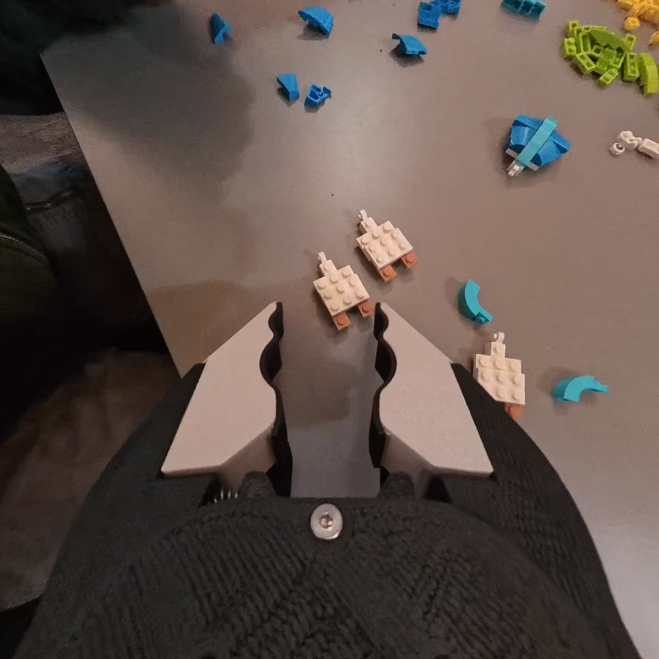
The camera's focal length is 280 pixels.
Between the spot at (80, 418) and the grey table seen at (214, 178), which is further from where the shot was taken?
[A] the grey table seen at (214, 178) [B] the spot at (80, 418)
B
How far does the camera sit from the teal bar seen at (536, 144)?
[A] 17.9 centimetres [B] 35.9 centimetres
A
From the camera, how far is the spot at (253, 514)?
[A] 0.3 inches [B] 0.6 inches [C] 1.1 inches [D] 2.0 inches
D
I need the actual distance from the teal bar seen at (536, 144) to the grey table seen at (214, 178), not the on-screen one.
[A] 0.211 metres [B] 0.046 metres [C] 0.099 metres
A
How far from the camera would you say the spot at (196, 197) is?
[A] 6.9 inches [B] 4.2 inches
A
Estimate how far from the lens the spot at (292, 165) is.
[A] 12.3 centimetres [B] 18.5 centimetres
B
